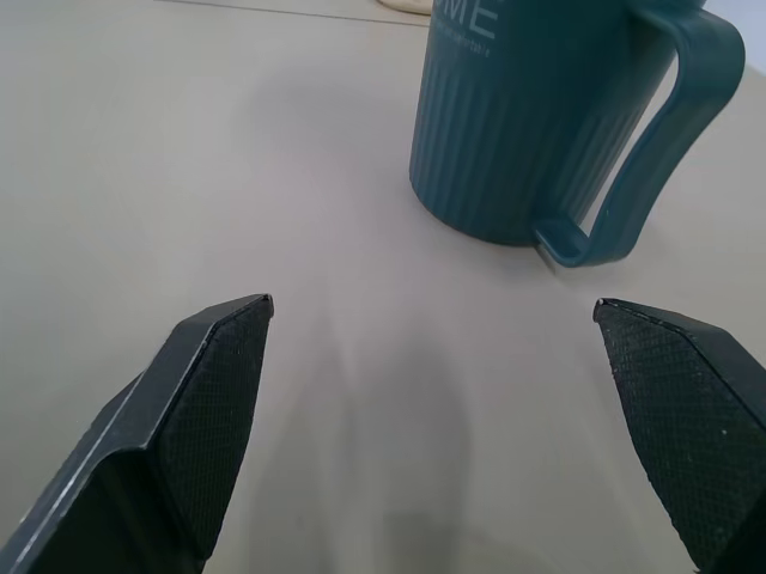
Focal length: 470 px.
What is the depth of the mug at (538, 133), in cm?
15.9
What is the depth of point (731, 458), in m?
0.06
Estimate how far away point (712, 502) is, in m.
0.07
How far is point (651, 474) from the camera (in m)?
0.08
